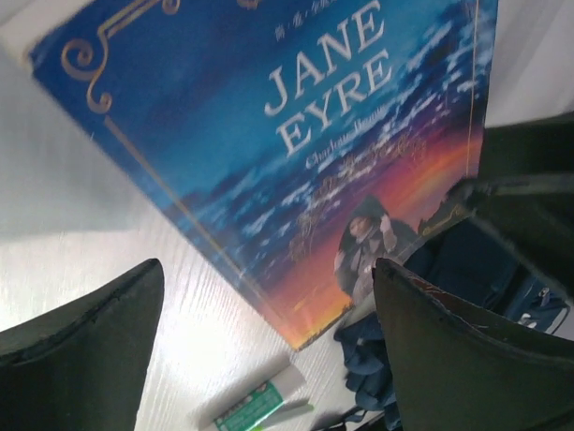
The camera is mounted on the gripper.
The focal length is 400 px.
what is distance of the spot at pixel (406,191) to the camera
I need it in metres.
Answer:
0.207
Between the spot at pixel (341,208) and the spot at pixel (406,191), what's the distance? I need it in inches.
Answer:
1.8
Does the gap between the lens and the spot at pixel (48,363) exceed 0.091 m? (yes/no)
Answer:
no
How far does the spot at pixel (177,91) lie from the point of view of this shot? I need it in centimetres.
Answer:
10.6
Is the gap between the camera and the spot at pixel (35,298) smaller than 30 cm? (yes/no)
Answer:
yes
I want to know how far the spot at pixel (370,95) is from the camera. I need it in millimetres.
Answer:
150
